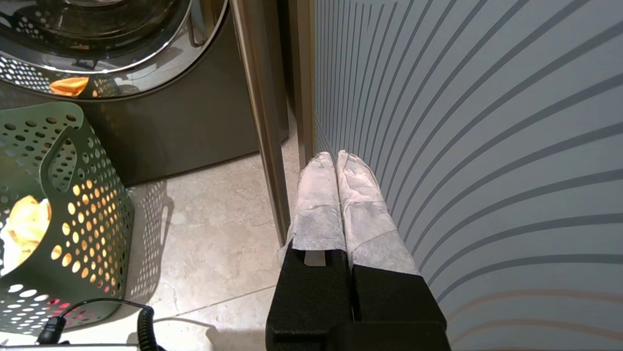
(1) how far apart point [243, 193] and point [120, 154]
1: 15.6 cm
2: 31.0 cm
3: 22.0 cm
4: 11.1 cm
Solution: 2
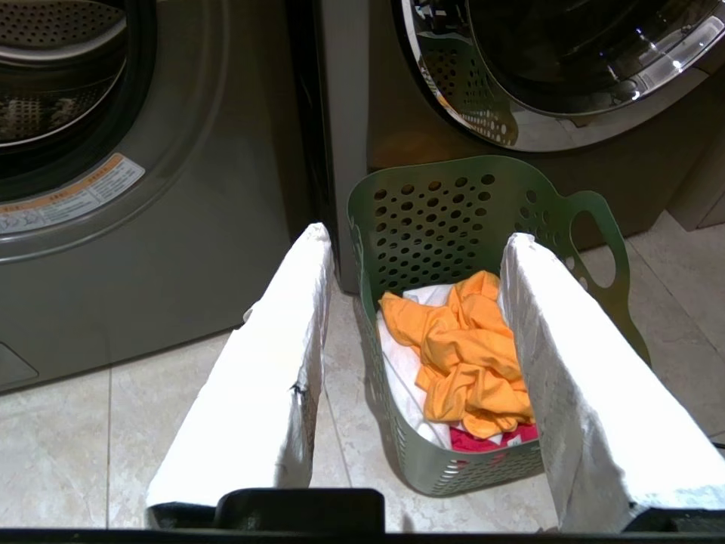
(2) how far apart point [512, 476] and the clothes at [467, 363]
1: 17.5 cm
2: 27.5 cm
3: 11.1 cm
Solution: 1
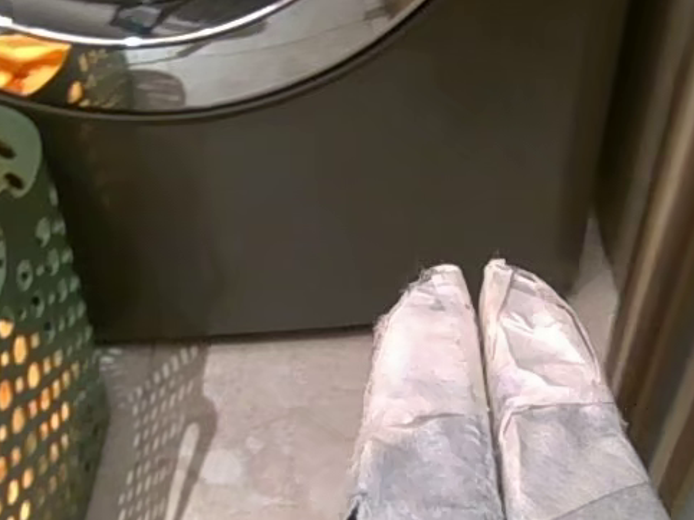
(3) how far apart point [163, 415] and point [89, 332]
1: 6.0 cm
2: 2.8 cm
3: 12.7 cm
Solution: 3
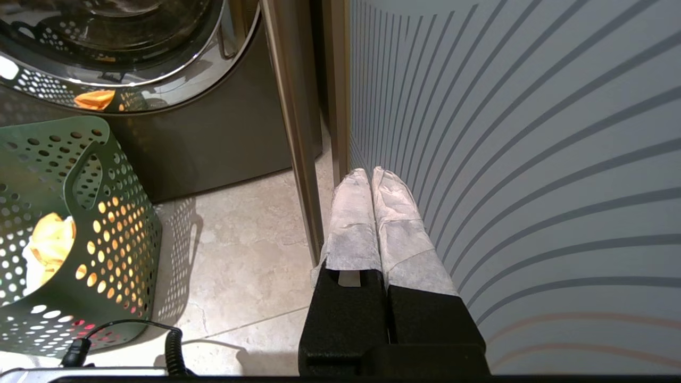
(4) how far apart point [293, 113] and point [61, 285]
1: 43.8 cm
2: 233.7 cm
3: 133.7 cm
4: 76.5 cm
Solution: 1
